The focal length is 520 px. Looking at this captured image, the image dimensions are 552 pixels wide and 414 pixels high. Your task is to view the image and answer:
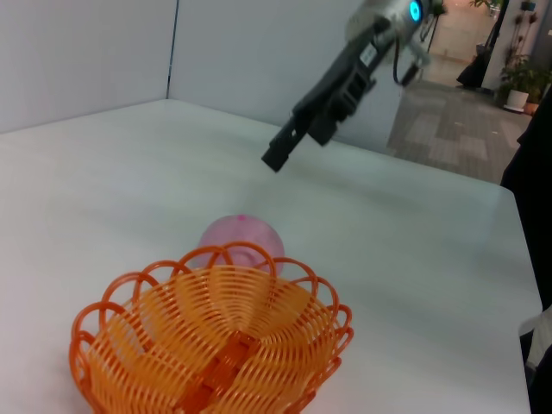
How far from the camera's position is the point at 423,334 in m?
0.144

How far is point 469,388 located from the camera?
12.7 centimetres

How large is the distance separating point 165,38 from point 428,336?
0.249 metres

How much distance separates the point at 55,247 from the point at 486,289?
0.135m

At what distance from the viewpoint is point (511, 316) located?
16.0 centimetres

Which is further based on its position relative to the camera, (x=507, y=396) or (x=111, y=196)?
(x=111, y=196)

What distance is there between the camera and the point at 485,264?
0.629 ft

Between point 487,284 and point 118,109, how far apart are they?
21.5cm

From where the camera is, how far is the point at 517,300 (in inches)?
6.72

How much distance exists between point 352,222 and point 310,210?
0.017m

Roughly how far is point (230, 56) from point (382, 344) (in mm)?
236

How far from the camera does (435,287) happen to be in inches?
6.64

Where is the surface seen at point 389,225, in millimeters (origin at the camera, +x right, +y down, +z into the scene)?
(47, 6, 209)

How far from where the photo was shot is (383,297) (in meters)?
0.158

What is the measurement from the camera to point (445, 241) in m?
0.205

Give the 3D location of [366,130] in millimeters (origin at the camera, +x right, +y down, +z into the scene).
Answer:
(59, -48, 323)

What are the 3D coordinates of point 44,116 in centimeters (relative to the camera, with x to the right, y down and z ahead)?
(-10.4, -4.3, 24.5)

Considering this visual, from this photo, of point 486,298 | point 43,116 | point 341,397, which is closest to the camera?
point 341,397

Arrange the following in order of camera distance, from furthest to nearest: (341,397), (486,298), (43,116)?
(43,116) > (486,298) > (341,397)

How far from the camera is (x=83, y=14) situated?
24.8 centimetres

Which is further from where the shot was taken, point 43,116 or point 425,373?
point 43,116

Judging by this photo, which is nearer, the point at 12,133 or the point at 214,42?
the point at 12,133

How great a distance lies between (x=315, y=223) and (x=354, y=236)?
0.016m
